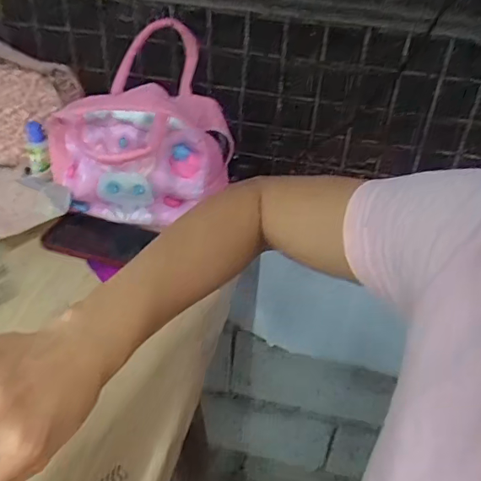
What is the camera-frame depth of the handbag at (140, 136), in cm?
66.3
